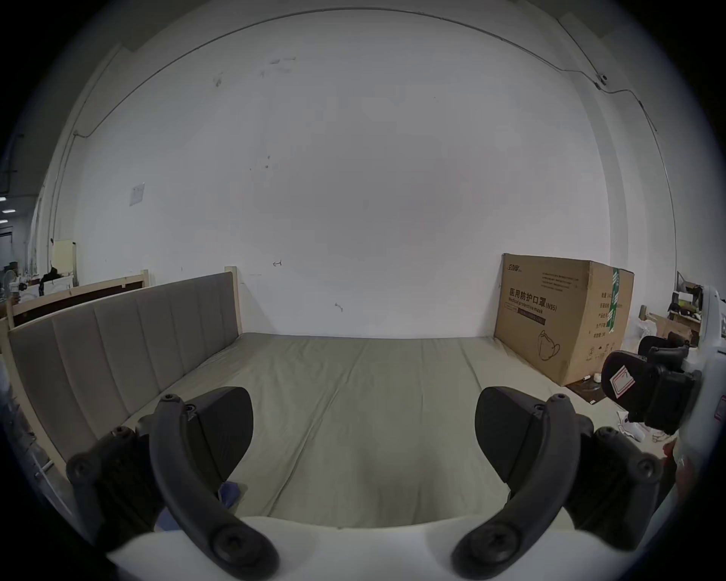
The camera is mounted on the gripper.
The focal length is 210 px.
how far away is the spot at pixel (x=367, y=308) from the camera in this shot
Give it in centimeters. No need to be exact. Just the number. 113
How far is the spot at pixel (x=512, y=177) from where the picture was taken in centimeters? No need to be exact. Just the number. 98
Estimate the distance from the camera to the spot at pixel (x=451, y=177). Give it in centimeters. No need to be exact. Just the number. 100
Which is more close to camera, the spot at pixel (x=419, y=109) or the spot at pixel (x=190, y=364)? spot at pixel (x=190, y=364)
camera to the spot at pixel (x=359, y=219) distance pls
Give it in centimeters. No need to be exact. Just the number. 105
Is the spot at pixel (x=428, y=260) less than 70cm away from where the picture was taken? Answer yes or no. no
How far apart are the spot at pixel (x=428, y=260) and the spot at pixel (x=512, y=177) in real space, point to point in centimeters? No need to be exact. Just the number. 78
